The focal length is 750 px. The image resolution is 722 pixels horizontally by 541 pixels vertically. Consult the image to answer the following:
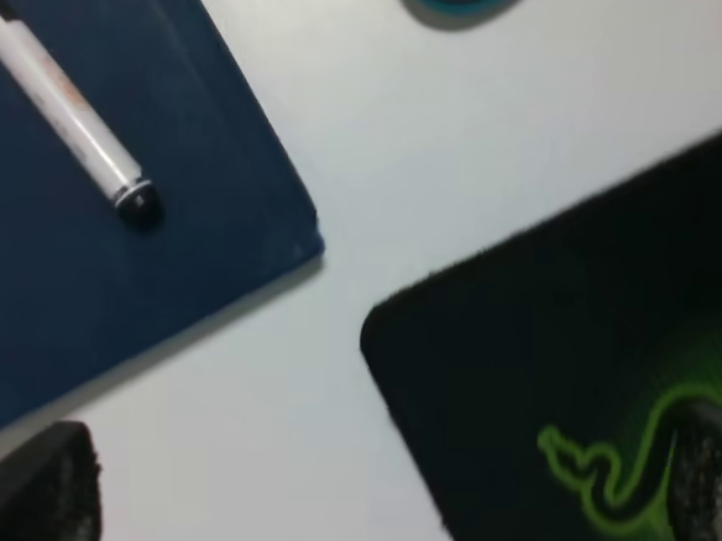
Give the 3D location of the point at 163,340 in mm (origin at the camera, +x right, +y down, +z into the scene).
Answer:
(-74, 26, 286)

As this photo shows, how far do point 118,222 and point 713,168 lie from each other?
22.9 cm

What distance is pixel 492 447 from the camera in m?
0.293

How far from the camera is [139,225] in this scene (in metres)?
0.282

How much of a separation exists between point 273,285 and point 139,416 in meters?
0.073

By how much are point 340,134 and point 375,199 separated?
29 mm

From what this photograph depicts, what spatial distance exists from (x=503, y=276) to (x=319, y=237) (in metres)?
0.074

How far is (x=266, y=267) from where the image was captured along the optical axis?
289mm

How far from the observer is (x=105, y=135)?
271 millimetres

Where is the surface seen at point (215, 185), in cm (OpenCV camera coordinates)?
(-5.5, -3.2, 28.5)

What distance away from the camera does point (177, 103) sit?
28.5cm

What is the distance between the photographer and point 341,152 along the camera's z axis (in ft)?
0.971

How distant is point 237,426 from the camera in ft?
0.967

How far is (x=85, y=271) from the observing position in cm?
28.1

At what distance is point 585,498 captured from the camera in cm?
29.2

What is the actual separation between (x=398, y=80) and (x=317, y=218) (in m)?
0.063

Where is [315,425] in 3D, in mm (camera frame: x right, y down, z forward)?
(-18, 61, 295)

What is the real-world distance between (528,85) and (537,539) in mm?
176
